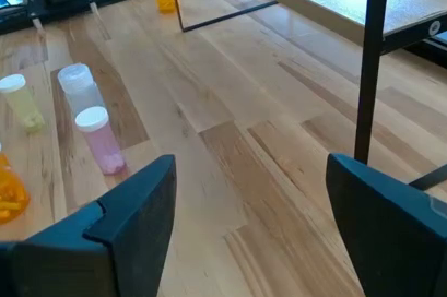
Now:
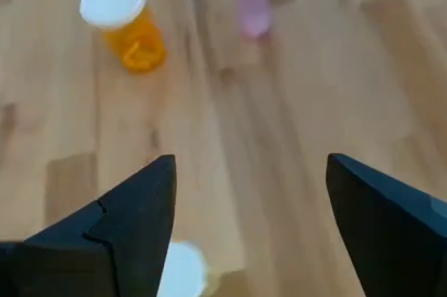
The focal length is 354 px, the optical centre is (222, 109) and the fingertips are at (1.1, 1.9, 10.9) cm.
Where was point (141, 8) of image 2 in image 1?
out of view
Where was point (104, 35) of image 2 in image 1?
out of view
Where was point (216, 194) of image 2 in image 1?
out of view
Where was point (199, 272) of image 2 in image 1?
out of view
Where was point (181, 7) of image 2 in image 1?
[50, 158]
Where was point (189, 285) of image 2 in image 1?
out of view
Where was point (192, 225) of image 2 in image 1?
out of view
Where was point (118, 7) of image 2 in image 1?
out of view
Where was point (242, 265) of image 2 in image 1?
out of view
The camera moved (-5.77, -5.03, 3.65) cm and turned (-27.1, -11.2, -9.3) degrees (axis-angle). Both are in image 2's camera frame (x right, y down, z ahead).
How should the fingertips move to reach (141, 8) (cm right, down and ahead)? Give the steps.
In image 1: out of view, so can't triangulate
Depth by eye ~ 23.9 cm
Right of the camera = (x - centre x) * depth / focal length = (141 - 222) * 23.9 / 354 = -5.5 cm
Down from the camera = (y - centre y) * depth / focal length = (8 - 109) * 23.9 / 354 = -6.8 cm
From the fingertips = (right, down, depth) - fingertips = (-5.5, -6.8, 23.9) - (1.1, 1.9, 10.9) = (-6.6, -8.7, 13.0) cm
Between the fingers? no
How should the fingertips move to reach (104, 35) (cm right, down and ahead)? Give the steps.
In image 1: out of view, so can't triangulate
Depth by eye ~ 25.0 cm
Right of the camera = (x - centre x) * depth / focal length = (104 - 222) * 25.0 / 354 = -8.3 cm
Down from the camera = (y - centre y) * depth / focal length = (35 - 109) * 25.0 / 354 = -5.2 cm
From the fingertips = (right, down, depth) - fingertips = (-8.3, -5.2, 25.0) - (1.1, 1.9, 10.9) = (-9.4, -7.1, 14.1) cm
Between the fingers? no
